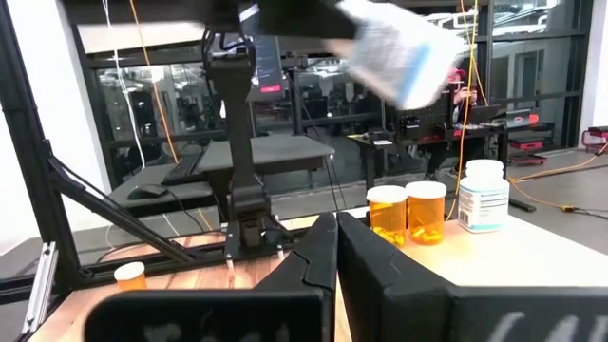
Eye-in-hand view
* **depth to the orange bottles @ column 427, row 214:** 0.35 m
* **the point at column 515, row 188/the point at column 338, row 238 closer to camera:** the point at column 338, row 238
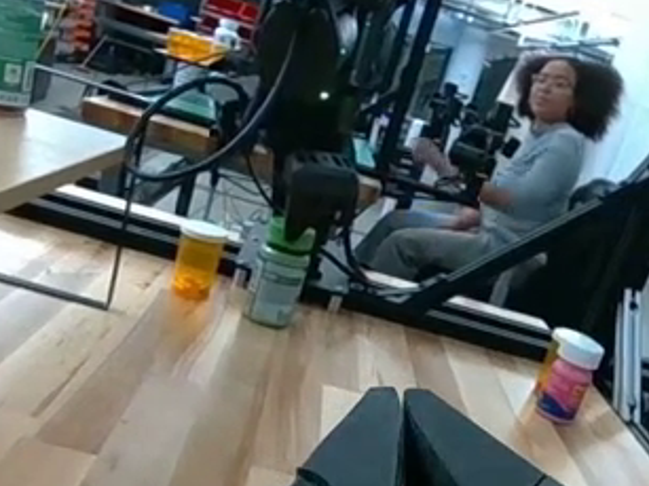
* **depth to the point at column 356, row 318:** 0.77 m
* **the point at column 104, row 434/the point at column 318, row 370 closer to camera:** the point at column 104, row 434
